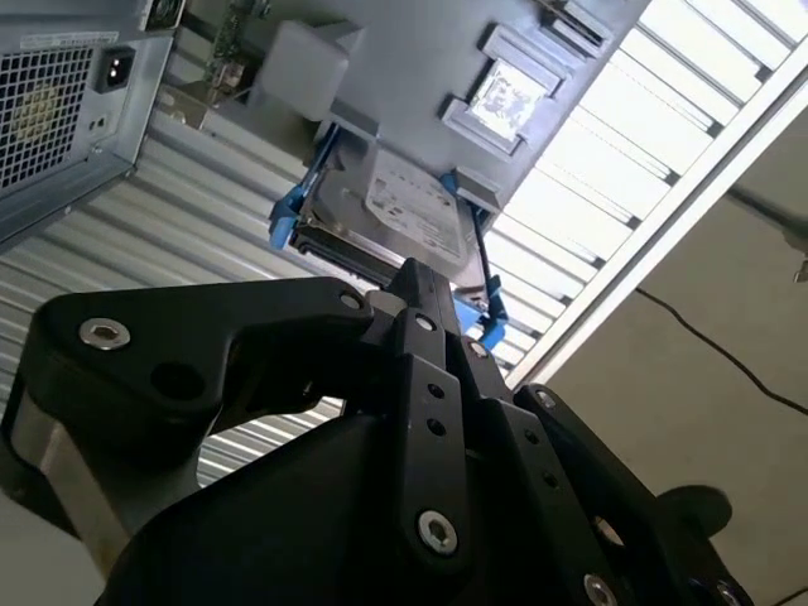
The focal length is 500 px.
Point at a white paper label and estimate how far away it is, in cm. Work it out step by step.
Position in the image: (408, 198)
Endpoints: (374, 180), (462, 231)
Size in the image = sqrt((462 - 374)**2 + (231 - 180)**2) = 102 px
True size ~ 5.7 cm
Depth = focal length * true size / size in the image = 500 * 5.7 / 102 = 27.9 cm
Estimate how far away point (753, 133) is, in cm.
33.9
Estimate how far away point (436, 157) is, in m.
0.341
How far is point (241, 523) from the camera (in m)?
0.059
